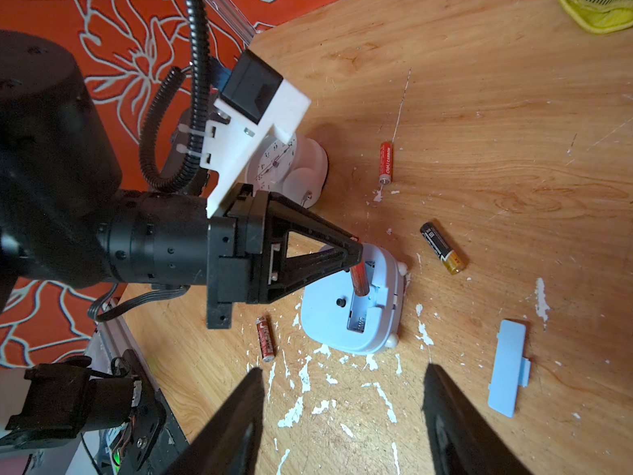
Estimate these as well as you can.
**Question:** If the white clock and the pale blue alarm were towed in a line straight toward the camera, would the white clock be in front? Answer in JSON.
**Answer:** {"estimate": "no"}

**Question:** Does a tool sliding straight from the pale blue alarm to the black-and-gold battery at column 444, row 247 move toward the image's right edge? Answer in JSON.
**Answer:** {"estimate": "yes"}

**Question:** From the wrist camera's view, on which side of the gripper, left or right, could another object sit while sharing the white clock's side? Answer in JSON.
**Answer:** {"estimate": "left"}

**Question:** If pixel size alone were used to judge real size, would that method underestimate or overestimate the white clock relative to the pale blue alarm? Answer in JSON.
**Answer:** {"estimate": "underestimate"}

**Question:** If a person looks straight into the lens, is the black-and-gold battery at column 444, row 247 on their right side relative to the pale blue alarm? Answer in JSON.
**Answer:** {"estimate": "no"}

